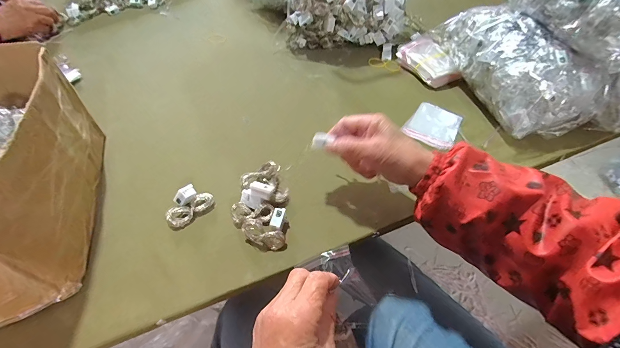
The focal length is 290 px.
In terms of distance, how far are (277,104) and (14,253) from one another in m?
0.380

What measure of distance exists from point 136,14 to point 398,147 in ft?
2.572

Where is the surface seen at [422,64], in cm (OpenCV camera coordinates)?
(21.2, -20.8, 55.3)

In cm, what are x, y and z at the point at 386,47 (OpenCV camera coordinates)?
(16.1, -26.7, 61.7)

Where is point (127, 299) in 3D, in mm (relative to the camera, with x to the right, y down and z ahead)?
(-190, 131, 305)

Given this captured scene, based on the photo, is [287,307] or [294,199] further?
[294,199]

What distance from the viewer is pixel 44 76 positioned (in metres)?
0.320

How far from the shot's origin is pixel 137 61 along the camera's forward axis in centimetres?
59.2

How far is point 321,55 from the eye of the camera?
619 millimetres

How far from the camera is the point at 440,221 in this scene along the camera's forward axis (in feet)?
0.989

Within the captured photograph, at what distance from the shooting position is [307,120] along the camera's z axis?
0.486 metres

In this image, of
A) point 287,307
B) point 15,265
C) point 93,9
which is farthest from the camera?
point 93,9

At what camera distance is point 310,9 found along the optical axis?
22.00 inches

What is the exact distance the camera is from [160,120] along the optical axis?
0.488m

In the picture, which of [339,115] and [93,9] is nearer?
[339,115]

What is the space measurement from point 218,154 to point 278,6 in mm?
447

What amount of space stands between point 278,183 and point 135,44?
50.9 cm

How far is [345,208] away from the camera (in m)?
0.375

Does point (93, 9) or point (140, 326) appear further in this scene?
point (93, 9)

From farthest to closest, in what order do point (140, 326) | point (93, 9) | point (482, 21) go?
point (93, 9)
point (482, 21)
point (140, 326)

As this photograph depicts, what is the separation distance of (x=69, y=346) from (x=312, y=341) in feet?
0.822

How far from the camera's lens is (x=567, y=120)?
0.437 m

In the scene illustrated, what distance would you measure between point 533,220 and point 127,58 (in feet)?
2.373
